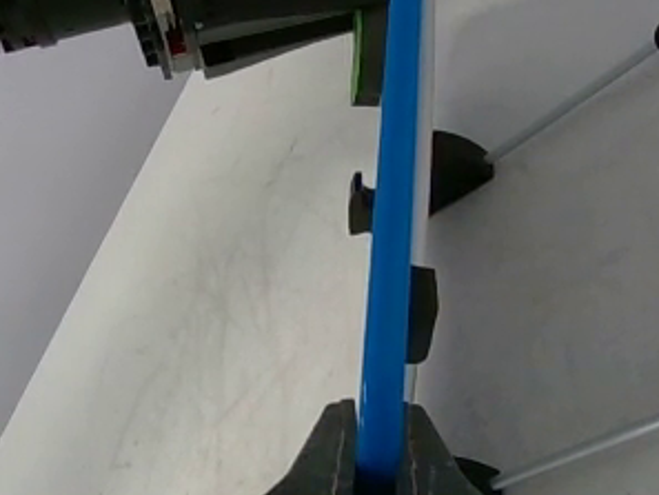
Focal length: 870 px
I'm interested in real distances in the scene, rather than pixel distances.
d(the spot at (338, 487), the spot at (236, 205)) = 19.2 inches
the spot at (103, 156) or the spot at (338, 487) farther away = the spot at (103, 156)
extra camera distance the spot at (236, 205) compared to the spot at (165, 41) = 9.1 inches
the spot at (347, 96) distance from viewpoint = 20.5 inches
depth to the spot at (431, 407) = 13.3 inches
